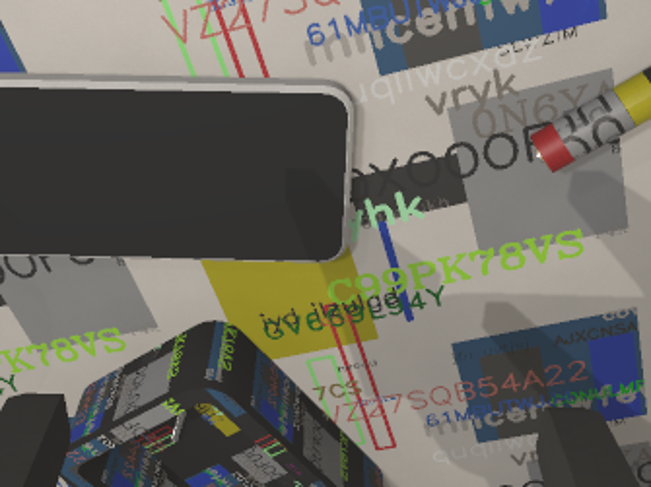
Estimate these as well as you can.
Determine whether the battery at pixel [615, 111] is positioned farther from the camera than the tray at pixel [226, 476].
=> no
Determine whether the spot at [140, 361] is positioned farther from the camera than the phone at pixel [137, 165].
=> yes
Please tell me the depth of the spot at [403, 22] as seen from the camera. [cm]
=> 23.6 centimetres
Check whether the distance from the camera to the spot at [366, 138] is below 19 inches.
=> yes
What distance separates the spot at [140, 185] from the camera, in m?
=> 0.261 metres
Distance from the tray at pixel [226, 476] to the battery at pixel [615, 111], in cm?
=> 22.9 centimetres
